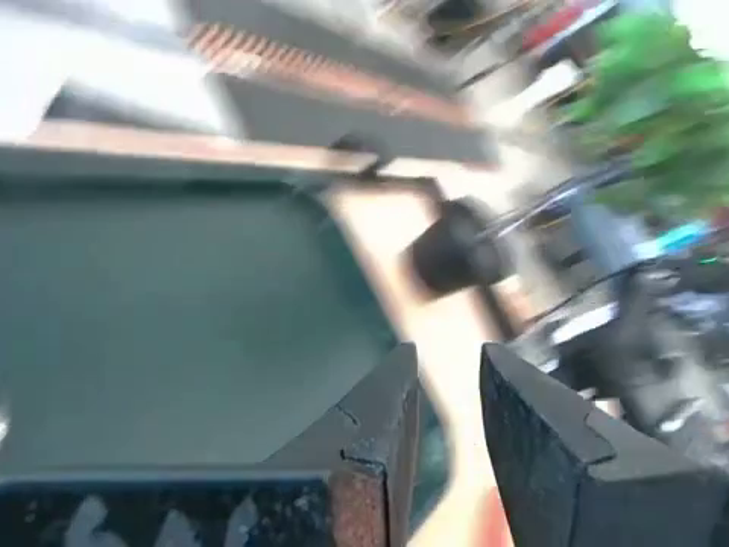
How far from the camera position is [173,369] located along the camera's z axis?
13.95 inches

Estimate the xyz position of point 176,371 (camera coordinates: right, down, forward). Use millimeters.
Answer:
(-131, 69, 354)

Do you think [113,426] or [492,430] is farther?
[113,426]

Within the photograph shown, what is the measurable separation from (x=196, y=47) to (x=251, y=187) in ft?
0.574

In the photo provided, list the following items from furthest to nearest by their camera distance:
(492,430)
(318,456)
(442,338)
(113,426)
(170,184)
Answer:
(442,338) → (170,184) → (113,426) → (492,430) → (318,456)

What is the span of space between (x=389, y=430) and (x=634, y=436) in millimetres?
33

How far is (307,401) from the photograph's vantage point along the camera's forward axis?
16.55 inches

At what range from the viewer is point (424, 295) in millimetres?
633

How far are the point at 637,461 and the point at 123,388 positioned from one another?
1.087 feet

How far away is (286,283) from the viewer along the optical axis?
469 mm

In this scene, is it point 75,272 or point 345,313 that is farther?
point 345,313

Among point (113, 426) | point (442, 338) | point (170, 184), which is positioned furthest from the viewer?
point (442, 338)

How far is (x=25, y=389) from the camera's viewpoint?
0.289 m

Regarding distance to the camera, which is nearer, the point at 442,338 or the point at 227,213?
the point at 227,213

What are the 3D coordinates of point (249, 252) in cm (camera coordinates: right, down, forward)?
(-10.3, -1.8, 45.5)

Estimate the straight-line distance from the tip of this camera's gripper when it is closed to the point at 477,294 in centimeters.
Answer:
65.2

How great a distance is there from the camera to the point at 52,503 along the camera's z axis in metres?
0.037

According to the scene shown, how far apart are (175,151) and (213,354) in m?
0.185

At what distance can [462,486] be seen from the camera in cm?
51.1

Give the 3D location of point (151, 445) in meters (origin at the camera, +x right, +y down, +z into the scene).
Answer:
(-0.134, 0.109, 0.318)

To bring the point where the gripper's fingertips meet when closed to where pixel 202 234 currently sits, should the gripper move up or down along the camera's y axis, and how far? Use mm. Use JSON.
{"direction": "up", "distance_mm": 53}

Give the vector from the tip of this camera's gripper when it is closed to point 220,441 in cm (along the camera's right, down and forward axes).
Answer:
(-11.9, 9.7, 24.3)

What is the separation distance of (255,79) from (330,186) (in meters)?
0.151

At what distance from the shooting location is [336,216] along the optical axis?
22.57 inches

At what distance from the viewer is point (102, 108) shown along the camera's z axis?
41.8 centimetres

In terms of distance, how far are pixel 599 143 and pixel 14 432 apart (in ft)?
1.742

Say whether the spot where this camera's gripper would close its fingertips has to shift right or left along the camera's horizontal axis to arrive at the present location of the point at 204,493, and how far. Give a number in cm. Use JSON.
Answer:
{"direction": "left", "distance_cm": 3.1}
